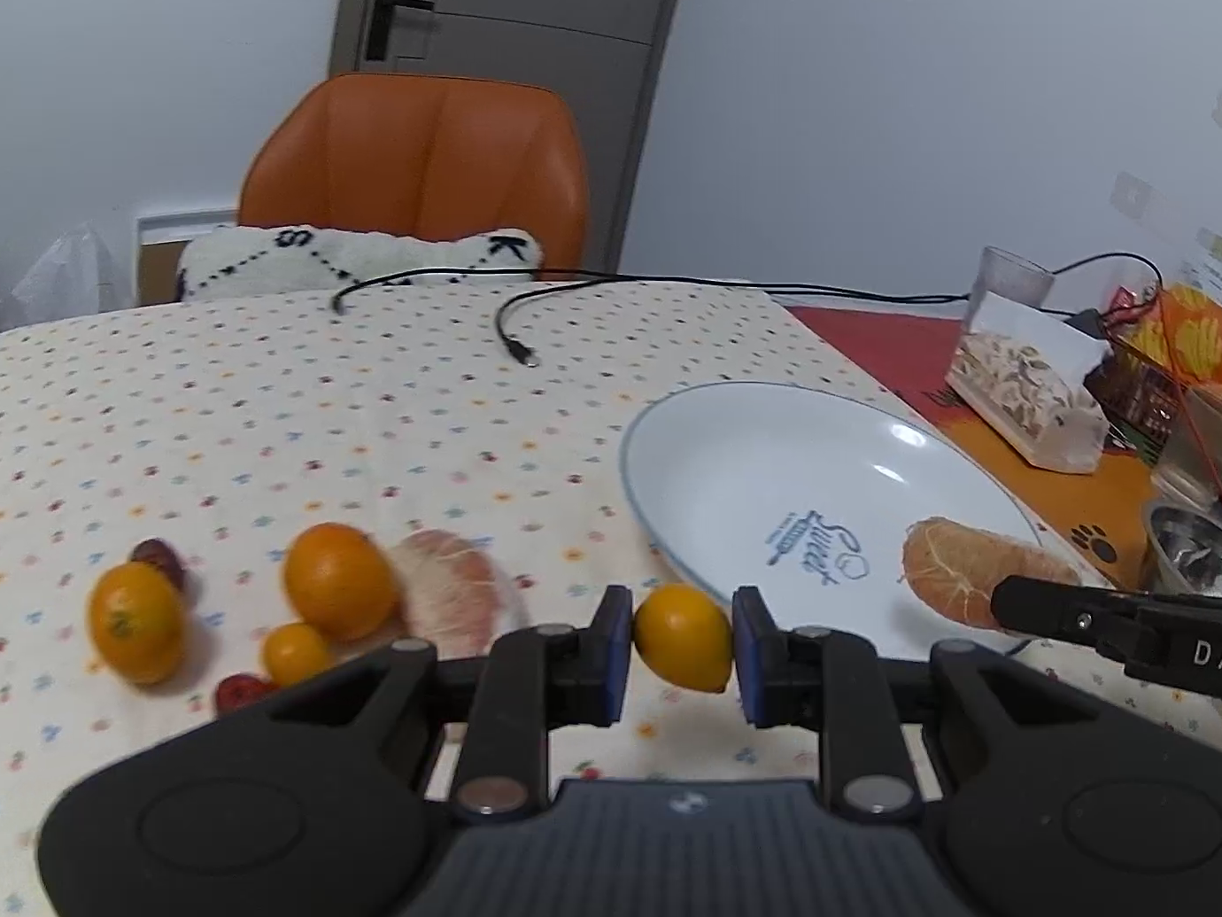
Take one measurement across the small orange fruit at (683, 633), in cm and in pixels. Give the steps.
Physical span ≈ 2.3 cm
Endpoints: (683, 584), (683, 687)
Span in pixels = 687 - 584 = 103 px
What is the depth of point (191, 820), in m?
0.04
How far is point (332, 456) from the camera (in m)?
0.29
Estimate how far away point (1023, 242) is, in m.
0.86
